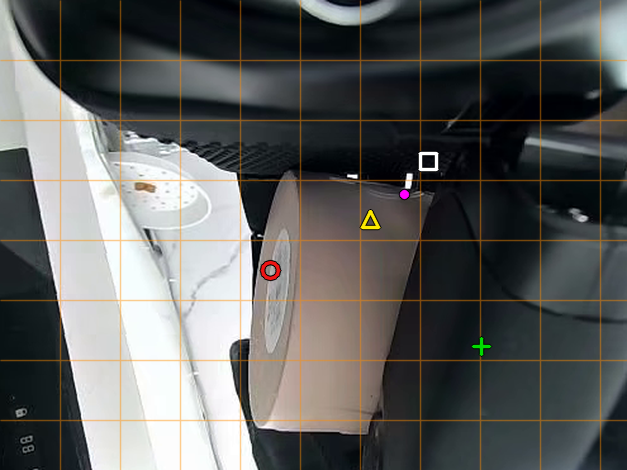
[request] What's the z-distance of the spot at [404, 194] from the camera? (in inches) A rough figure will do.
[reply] 4 in
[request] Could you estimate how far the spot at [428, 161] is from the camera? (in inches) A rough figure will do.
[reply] 3 in
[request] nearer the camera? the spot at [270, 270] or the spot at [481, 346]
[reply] the spot at [481, 346]
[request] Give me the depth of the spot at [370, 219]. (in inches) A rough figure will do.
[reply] 3 in
